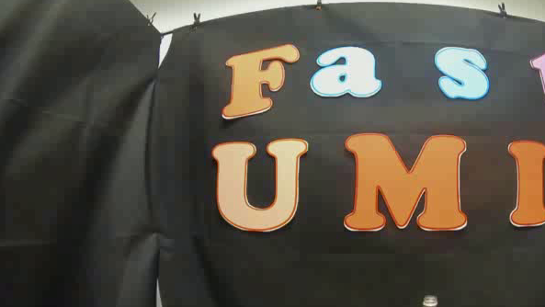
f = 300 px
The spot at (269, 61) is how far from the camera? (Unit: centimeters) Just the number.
101.0
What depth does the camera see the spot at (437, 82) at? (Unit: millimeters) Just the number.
818
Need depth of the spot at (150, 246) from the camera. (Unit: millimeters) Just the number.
826
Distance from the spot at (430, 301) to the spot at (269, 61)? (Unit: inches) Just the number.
37.9
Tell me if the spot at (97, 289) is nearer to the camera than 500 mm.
no
